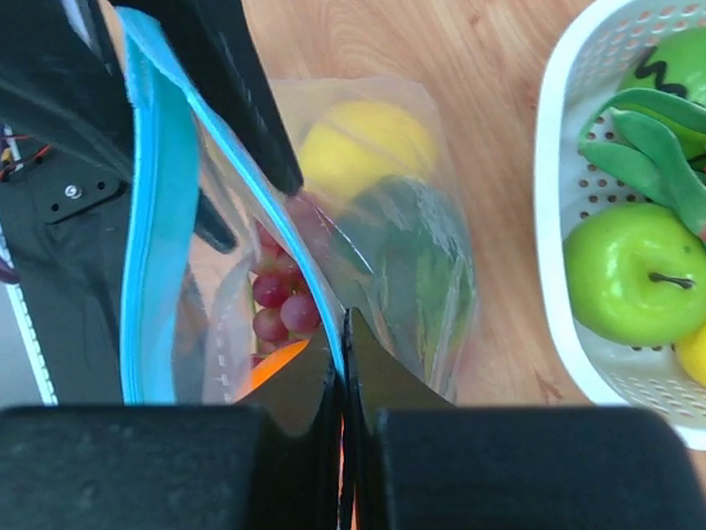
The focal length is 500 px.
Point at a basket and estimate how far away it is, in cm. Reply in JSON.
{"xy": [659, 4], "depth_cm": 25.9}
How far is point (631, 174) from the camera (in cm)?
27.5
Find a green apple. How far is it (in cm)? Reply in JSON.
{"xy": [645, 282], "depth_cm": 25.5}
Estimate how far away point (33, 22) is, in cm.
7.2
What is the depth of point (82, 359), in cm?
36.4
